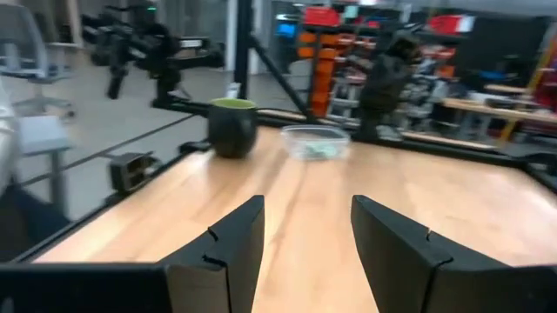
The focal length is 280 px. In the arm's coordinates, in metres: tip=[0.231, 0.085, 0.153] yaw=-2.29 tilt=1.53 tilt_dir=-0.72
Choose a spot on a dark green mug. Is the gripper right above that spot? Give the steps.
Dark green mug: pixel (232, 114)
Going straight down, the gripper lands: below the picture
Gap right in the picture ≈ -0.086 m
Gap up in the picture ≈ 0.410 m
Picture right, in the arm's axes = (cos(yaw), sin(yaw)) = (cos(-2.29), sin(-2.29)) = (-0.659, -0.752)
Picture up, in the arm's axes = (-sin(yaw), cos(yaw)) = (0.752, -0.659)
Move = gap right × picture right + gap up × picture up = -0.086 × (-0.659, -0.752) + 0.410 × (0.752, -0.659) = (0.365, -0.206) m
Target = tip + move = (0.231, 0.085) + (0.365, -0.206) = (0.596, -0.121) m
Length of the move = √(0.365² + (-0.206)²) = 0.419 m
Lined up (within 0.02 m)? 0.419 ≥ 0.02, so no
